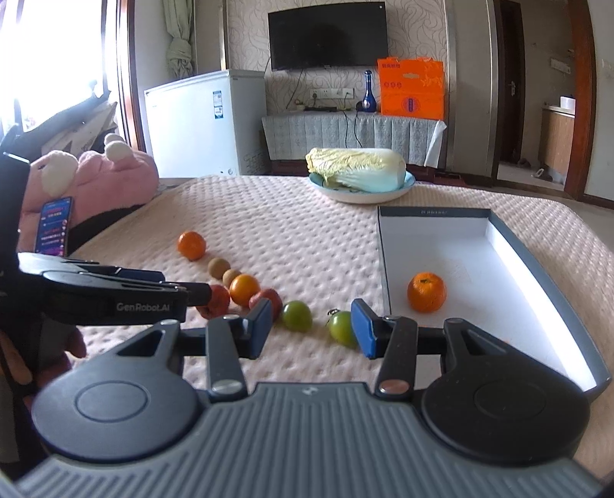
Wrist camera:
Answer farther or closer: relative to the camera, which way must the box located at <453, 245> move to reach the orange located at <427, 292>?
closer
Going by the image alone, is the green tomatoes located at <297, 315> on the right or the left of the orange located at <427, 292>?
left
Moving the box located at <453, 245> horizontally to reach the green tomato located at <342, 326>: right or left?
left
Considering only width, is the green tomatoes located at <297, 315> narrow enough to pass between fingers opened to 0.01 m? Write 1 for yes and 0 for no.
0
is the box located at <453, 245> down or up from the green tomato located at <342, 326> in the photo? one word answer
up
To reach the green tomato located at <342, 326>, which is stationary, would the box located at <453, 245> move closer to the camera or farther from the camera?
closer
The box located at <453, 245> is where the green tomatoes located at <297, 315> needs to go. Does it have to move closer to the camera or farther from the camera?
farther
